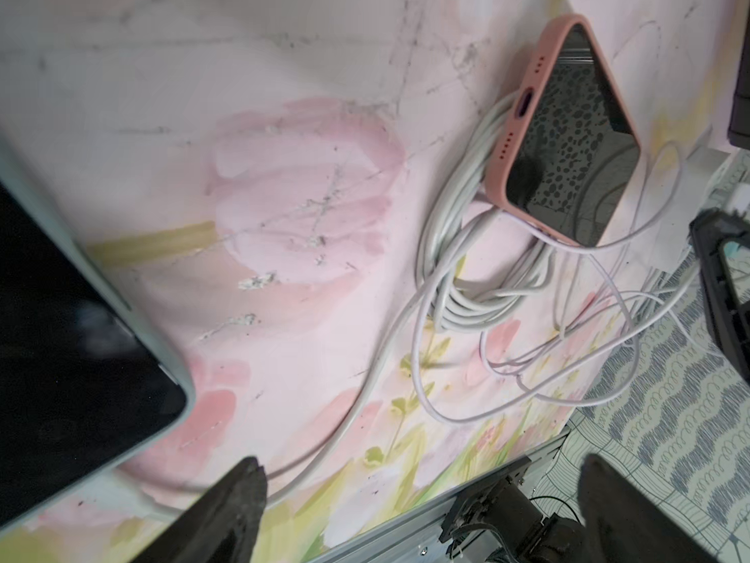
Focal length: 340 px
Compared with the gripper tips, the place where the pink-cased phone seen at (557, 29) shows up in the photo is higher.
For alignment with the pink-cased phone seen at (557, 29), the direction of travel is right.
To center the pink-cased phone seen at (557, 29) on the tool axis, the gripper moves 0.052 m right and 0.109 m up.
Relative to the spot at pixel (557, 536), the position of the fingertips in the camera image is higher.
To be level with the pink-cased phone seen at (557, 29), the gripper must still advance 0.094 m.
